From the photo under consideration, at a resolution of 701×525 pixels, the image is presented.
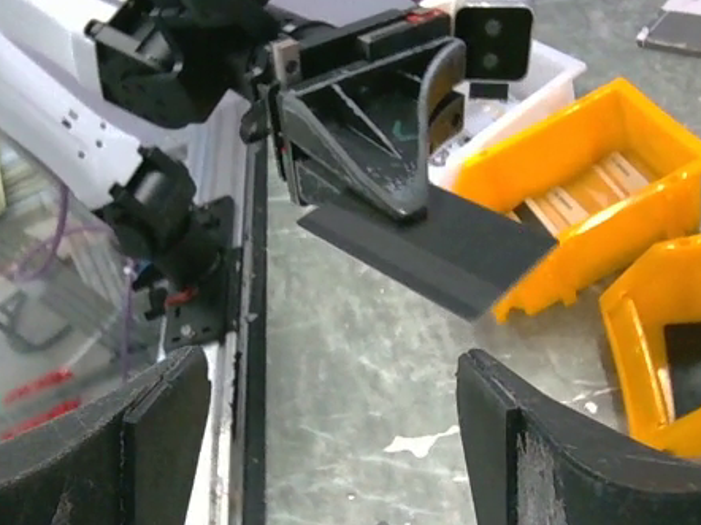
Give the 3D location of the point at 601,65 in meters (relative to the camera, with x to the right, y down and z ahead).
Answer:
(0.251, -0.197, 0.625)

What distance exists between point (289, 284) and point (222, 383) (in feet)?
0.375

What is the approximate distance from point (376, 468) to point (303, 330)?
0.157 meters

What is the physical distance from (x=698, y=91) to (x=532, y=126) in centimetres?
18.2

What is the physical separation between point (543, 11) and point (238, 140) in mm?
396

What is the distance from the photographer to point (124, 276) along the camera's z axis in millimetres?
733

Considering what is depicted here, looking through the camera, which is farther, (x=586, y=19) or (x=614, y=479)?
(x=586, y=19)

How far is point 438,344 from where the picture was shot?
0.504 meters

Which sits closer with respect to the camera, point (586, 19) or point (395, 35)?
point (395, 35)

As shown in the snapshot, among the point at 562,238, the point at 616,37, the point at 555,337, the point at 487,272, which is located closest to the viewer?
the point at 487,272

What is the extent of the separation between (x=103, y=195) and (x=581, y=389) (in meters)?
0.422

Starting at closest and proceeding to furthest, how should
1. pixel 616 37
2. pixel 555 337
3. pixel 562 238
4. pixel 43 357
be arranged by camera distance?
pixel 562 238
pixel 555 337
pixel 616 37
pixel 43 357

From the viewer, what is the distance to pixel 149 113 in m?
0.395

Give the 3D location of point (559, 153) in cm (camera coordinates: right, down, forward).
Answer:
(17.0, -8.9, 51.0)

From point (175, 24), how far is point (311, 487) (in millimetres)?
335

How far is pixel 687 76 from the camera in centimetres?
56.9

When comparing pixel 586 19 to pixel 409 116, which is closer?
pixel 409 116

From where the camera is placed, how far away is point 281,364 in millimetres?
558

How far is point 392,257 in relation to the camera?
22.1cm

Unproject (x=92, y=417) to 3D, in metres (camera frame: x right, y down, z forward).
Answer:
(-0.040, 0.024, 0.096)

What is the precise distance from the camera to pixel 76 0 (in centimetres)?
37.6

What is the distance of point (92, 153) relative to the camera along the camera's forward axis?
21.04 inches

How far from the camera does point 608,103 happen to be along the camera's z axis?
0.492 meters
